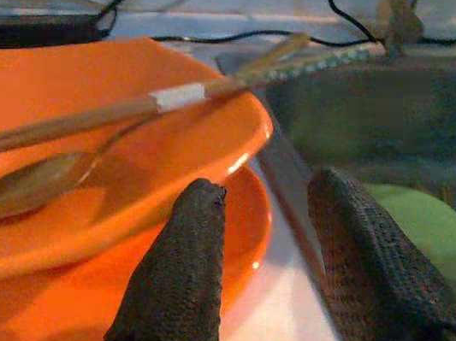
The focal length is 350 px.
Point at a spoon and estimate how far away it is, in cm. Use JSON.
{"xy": [26, 188], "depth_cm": 16.3}
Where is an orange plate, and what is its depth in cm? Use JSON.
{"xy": [42, 320], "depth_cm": 13.0}
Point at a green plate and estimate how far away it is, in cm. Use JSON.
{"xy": [428, 221], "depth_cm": 45.0}
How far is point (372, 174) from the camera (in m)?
0.52
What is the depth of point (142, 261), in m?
0.07
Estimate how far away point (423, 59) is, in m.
0.49
